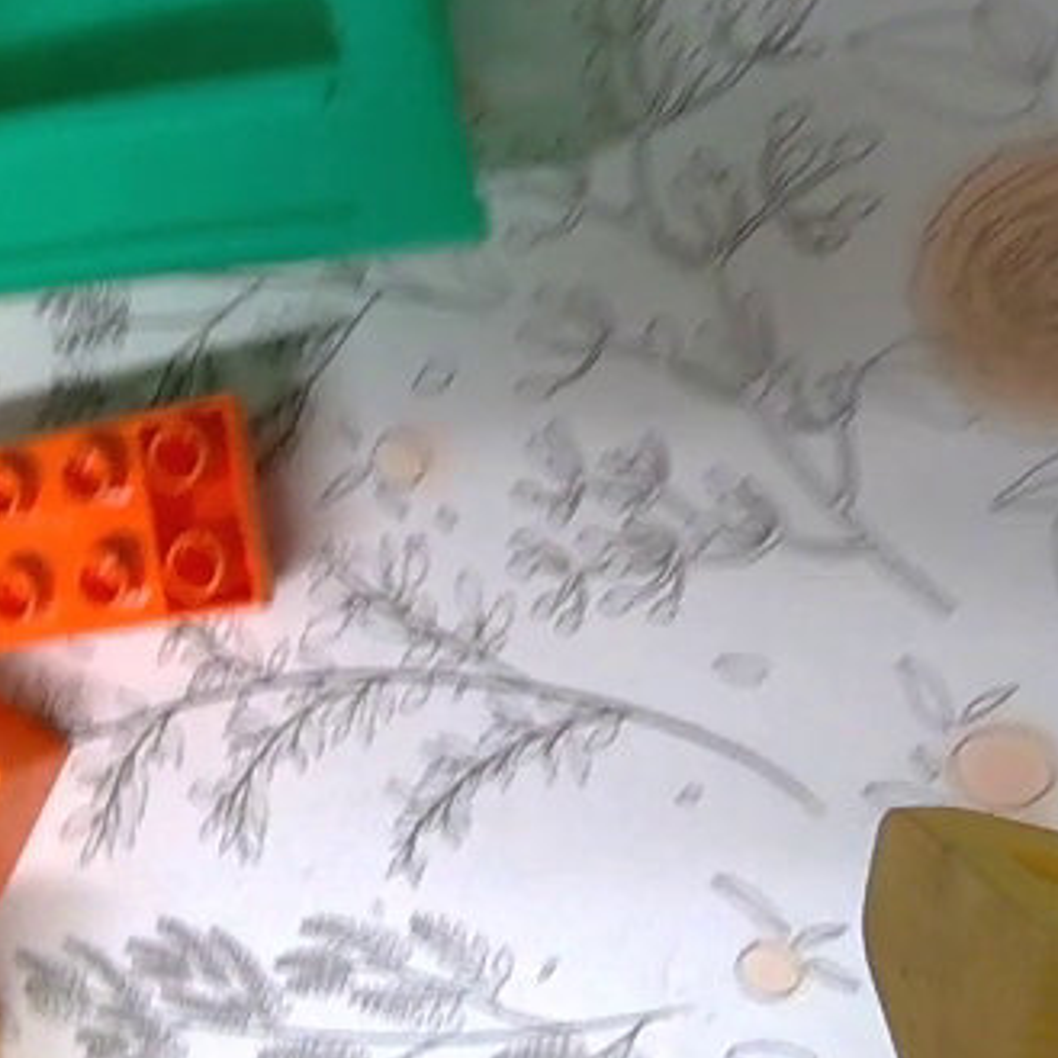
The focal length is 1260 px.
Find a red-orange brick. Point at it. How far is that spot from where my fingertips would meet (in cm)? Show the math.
Where the fingertips would meet: pixel (401, 873), depth ≈ 9.3 cm
Red-orange brick: pixel (82, 535), depth ≈ 19.1 cm
Ahead = object depth - fingertip depth = 19.1 - 9.3 = 9.8 cm
Right of the fingertips ≈ -4.7 cm
Down from the fingertips ≈ -1.4 cm
Total distance = √(ahead² + right² + down²) = √(9.8² + (-4.7)² + (-1.4)²) = 11.0 cm
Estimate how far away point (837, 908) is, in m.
0.17
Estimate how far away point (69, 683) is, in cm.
21.4
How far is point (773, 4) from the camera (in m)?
0.18
